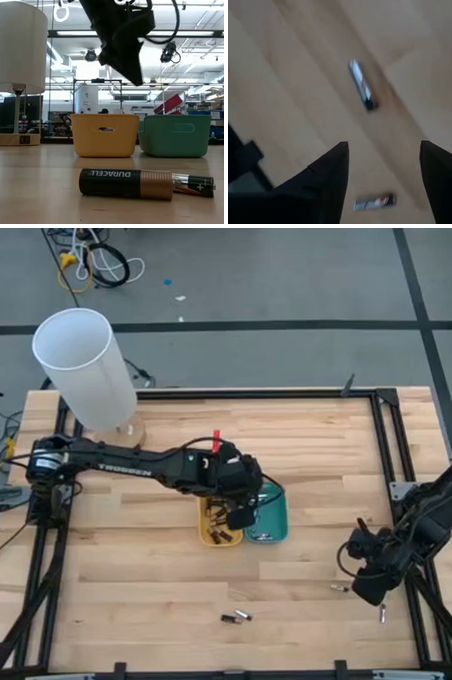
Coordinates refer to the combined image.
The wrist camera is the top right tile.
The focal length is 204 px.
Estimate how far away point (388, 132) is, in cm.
17.7
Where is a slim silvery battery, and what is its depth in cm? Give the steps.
Location: (361, 84)
Endpoints: (351, 60), (374, 109)
Size in pixels = sqrt((374 - 351)^2 + (109 - 60)^2) = 54 px
True size: about 4.5 cm
Depth = focal length * true size / size in pixels = 204 * 4.5 / 54 = 17.0 cm
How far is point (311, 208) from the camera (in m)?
0.05
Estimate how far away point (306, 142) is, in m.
0.21
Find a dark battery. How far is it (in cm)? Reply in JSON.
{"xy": [374, 201], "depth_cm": 20.3}
